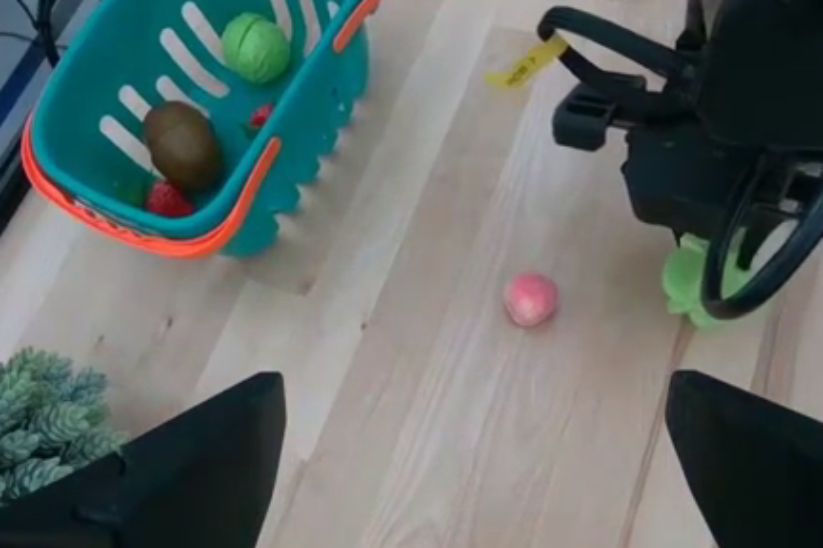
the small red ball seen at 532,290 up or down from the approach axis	Down.
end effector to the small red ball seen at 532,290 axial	25.8 centimeters.
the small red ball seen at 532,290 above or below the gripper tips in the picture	Above.
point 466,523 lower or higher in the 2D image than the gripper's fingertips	Lower.
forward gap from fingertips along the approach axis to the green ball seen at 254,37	38.7 centimeters.
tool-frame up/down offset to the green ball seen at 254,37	8.1 centimeters up.
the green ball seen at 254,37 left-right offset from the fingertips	13.6 centimeters to the left.
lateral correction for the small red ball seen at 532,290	5.4 centimeters to the right.
